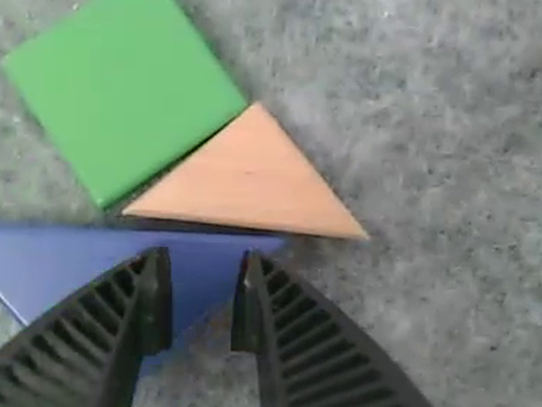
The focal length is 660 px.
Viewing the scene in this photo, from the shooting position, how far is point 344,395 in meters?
0.092

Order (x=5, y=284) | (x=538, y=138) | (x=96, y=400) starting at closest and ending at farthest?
(x=96, y=400) → (x=5, y=284) → (x=538, y=138)

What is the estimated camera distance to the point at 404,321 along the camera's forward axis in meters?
0.142

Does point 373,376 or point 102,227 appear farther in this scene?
point 102,227

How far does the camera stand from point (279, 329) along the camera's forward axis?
11.0 cm

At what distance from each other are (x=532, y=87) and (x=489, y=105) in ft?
0.033

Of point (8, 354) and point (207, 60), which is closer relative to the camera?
point (8, 354)

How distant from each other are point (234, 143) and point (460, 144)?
0.050m

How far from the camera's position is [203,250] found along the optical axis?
0.130 meters

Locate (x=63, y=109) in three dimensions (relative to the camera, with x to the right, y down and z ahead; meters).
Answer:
(-0.041, -0.018, 0.127)

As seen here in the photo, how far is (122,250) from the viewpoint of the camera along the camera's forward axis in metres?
0.127

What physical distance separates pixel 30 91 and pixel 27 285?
0.124 feet

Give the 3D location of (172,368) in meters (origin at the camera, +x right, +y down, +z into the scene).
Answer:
(-0.020, 0.034, 0.137)

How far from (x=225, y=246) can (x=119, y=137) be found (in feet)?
0.098

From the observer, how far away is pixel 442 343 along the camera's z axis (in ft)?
0.470

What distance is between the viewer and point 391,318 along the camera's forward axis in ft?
0.466

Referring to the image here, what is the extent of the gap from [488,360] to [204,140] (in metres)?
0.075

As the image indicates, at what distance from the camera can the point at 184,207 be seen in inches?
5.06

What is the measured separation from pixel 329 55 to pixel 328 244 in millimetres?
40

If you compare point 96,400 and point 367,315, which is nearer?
point 96,400

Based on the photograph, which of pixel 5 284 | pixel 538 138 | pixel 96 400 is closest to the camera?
pixel 96 400

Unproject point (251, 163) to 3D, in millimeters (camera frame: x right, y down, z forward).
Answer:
(-4, -8, 130)

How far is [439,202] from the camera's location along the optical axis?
0.144 metres
